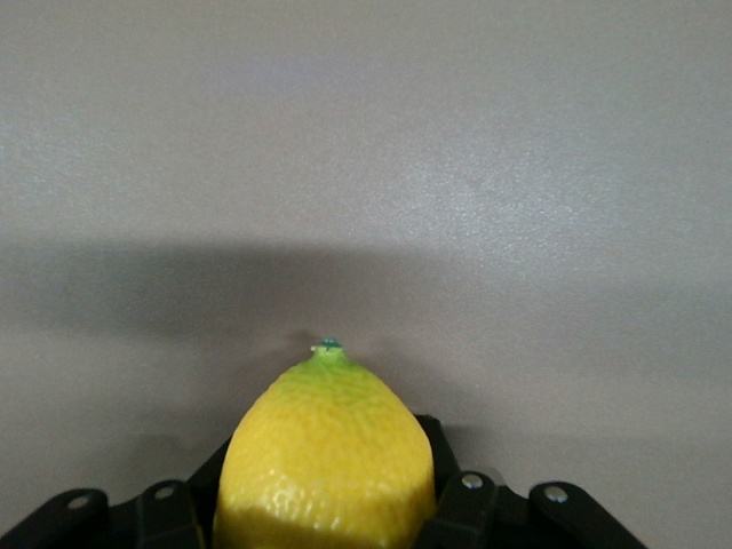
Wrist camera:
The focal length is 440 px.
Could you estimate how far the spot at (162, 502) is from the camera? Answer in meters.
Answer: 0.105
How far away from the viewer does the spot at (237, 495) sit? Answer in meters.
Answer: 0.102
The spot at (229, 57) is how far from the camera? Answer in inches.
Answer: 5.6
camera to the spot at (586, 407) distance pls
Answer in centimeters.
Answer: 15.0
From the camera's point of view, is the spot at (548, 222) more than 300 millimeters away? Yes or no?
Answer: no
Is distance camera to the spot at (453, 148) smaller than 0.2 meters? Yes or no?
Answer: yes
